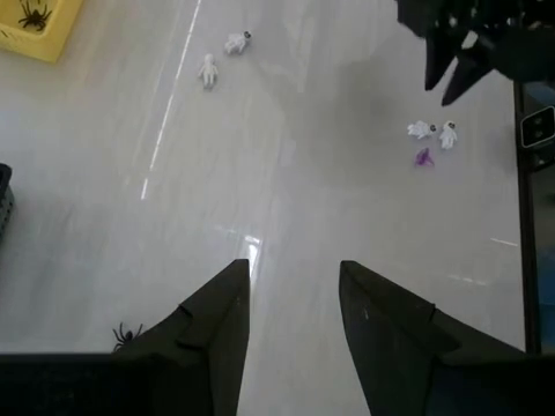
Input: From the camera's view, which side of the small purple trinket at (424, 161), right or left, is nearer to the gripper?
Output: left
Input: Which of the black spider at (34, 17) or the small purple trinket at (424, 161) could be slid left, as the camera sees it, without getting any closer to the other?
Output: the black spider
